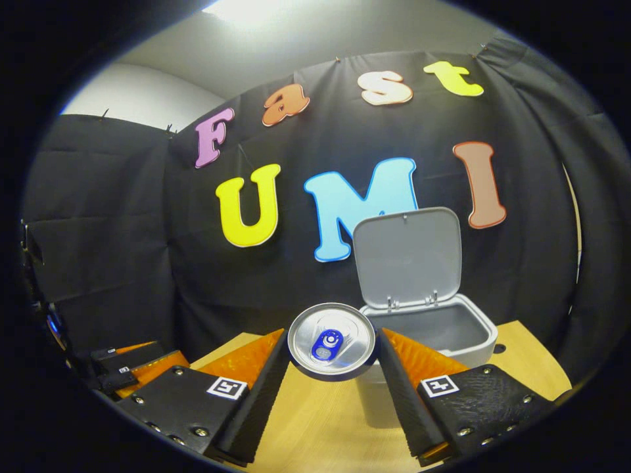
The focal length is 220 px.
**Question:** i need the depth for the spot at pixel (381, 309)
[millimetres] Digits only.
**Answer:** 371

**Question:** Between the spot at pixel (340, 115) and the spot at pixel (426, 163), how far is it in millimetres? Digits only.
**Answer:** 347

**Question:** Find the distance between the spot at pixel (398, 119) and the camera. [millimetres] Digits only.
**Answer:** 537

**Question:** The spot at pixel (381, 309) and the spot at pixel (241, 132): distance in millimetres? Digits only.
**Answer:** 895

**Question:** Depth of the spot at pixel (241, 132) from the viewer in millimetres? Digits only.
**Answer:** 756

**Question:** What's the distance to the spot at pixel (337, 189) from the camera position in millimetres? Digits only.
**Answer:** 613

